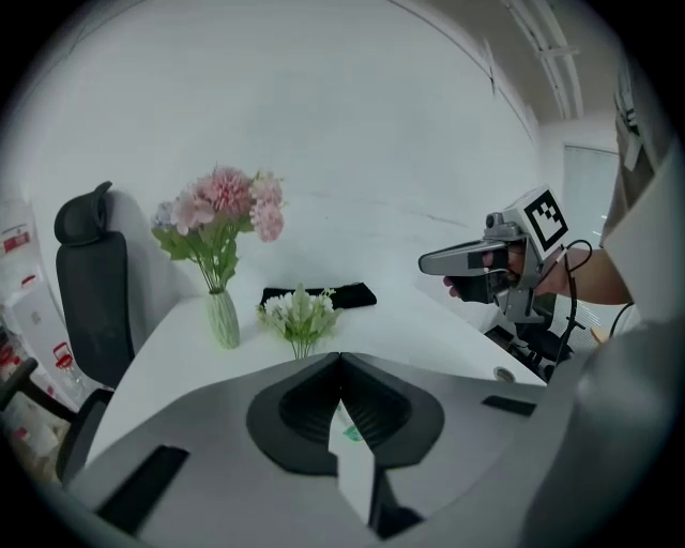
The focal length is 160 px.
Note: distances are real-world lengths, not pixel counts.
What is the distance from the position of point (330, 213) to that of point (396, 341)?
1.316 ft

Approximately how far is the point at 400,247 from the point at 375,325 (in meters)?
0.323

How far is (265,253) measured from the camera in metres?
0.449

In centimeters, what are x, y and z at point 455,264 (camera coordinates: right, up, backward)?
(12.5, 1.1, -15.6)

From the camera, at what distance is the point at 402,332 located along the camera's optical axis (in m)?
0.405

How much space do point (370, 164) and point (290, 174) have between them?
246 mm

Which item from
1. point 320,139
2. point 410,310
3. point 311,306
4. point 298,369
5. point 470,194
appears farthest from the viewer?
point 470,194

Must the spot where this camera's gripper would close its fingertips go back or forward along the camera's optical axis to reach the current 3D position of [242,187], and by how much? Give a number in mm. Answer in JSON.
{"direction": "forward", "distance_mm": 43}

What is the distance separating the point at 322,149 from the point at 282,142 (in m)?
0.113

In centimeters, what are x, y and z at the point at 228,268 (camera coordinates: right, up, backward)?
(-18.2, 1.0, -22.8)

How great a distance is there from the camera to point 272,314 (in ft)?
1.070

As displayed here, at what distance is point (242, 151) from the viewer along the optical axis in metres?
0.323

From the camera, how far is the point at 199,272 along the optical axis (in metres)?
0.400

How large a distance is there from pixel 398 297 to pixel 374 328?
22.3 cm

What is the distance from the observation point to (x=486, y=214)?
702mm

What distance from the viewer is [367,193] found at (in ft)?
1.558

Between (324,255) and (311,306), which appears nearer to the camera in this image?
(311,306)

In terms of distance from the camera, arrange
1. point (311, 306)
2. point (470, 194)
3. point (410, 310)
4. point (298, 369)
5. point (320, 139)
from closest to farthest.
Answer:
1. point (298, 369)
2. point (311, 306)
3. point (320, 139)
4. point (410, 310)
5. point (470, 194)

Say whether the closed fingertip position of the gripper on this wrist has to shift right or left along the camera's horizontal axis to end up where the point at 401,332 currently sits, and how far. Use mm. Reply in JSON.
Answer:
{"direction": "right", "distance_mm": 153}

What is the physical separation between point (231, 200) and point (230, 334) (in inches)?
9.57

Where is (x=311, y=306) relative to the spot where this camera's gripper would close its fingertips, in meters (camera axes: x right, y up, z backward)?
(-0.065, -0.008, -0.193)

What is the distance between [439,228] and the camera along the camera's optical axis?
24.43 inches

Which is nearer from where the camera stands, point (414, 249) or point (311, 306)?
point (311, 306)

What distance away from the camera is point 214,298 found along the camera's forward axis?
23.4 centimetres

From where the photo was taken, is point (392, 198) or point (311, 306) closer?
point (311, 306)

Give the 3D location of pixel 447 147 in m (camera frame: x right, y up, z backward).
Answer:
(0.431, 0.519, -0.483)

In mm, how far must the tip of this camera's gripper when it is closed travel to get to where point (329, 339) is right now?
266
